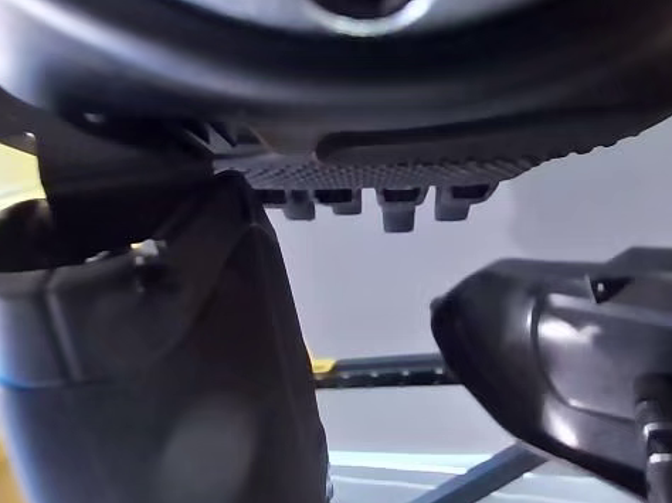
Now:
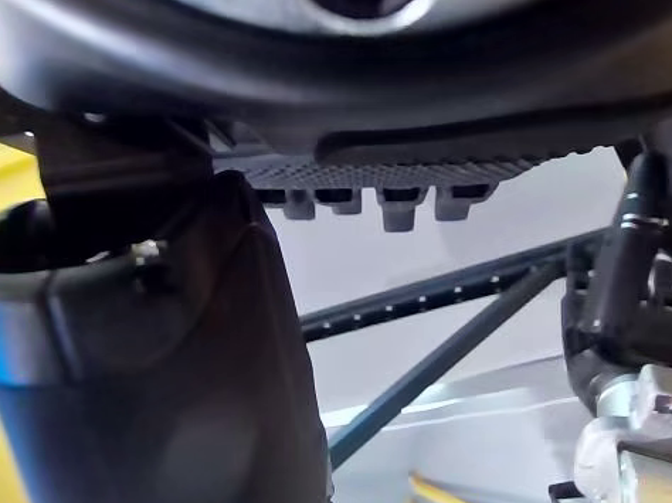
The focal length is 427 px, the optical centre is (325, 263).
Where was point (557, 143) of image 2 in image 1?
on the gripper
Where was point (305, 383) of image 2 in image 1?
on the gripper
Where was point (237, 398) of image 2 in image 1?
on the gripper
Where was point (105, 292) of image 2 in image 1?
on the gripper
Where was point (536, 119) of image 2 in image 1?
on the gripper
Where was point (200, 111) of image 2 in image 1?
on the gripper
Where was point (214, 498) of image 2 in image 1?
on the gripper
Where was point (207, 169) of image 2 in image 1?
on the gripper
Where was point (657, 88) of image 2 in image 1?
on the gripper
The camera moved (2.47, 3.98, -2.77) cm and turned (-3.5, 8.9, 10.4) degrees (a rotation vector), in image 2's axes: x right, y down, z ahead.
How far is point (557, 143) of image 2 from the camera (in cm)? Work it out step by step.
Match in image 1: it moves with the camera, so can't triangulate
Estimated depth ≈ 6.1 cm
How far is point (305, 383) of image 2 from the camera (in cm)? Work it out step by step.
Match in image 1: it moves with the camera, so can't triangulate
Estimated depth ≈ 8.2 cm
